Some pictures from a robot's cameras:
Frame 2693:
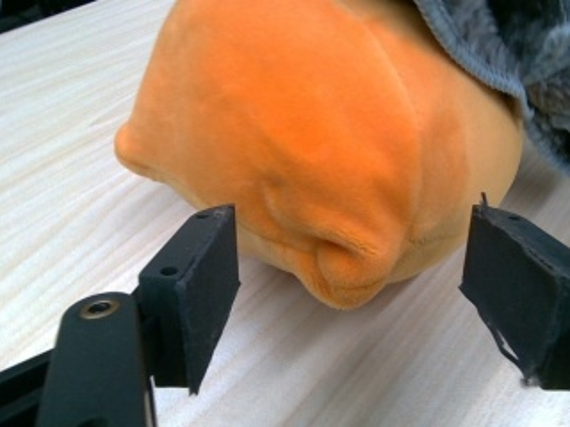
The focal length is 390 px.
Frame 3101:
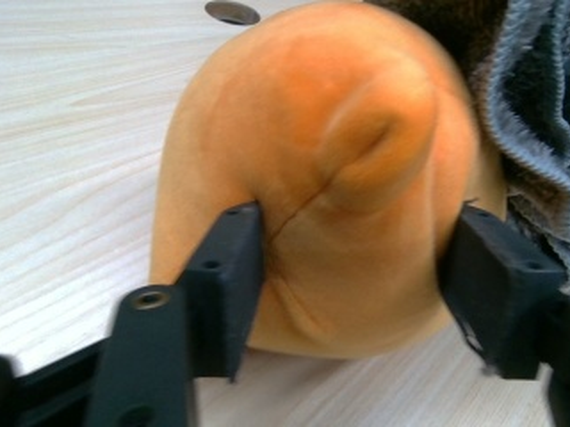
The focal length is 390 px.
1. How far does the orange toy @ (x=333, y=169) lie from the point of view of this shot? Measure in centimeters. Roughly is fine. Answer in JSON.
{"value_cm": 8}
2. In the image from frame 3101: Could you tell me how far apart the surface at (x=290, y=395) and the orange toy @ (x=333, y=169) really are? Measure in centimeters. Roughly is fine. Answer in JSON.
{"value_cm": 10}
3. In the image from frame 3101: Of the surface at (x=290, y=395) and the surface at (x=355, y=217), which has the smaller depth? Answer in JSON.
{"value": "surface at (x=355, y=217)"}
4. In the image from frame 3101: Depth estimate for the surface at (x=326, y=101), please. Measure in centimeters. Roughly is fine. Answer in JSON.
{"value_cm": 8}
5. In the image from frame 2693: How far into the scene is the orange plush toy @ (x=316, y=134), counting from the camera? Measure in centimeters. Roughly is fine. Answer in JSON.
{"value_cm": 10}
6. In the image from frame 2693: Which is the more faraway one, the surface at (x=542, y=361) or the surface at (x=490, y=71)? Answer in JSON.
{"value": "surface at (x=490, y=71)"}
